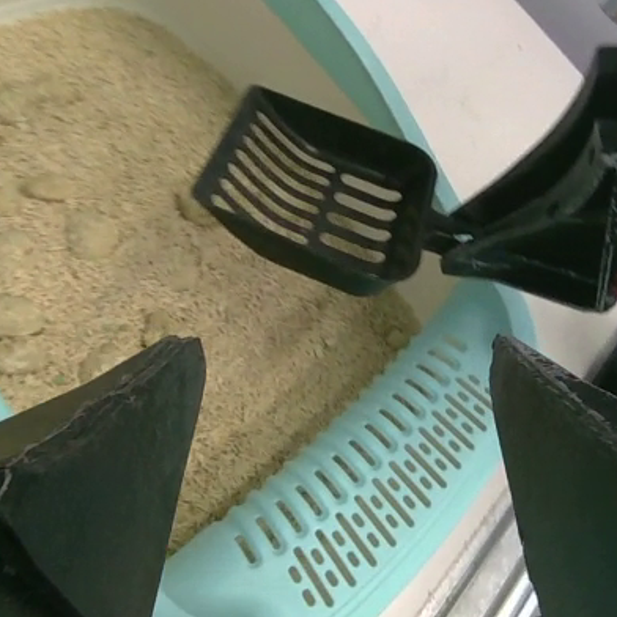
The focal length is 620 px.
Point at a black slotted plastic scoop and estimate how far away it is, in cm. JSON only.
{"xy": [336, 211], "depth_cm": 34.2}
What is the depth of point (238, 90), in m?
0.489
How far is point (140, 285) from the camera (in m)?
0.393
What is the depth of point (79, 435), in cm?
8.5
